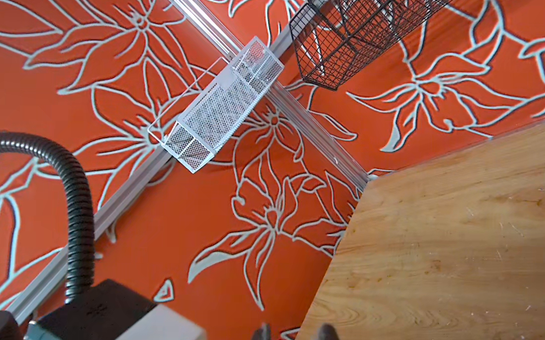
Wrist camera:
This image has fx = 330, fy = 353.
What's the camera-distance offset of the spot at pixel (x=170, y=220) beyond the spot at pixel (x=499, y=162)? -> 15.0 centimetres
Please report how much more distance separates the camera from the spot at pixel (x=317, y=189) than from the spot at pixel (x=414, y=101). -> 19.5 centimetres
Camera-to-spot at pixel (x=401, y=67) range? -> 61.5 centimetres
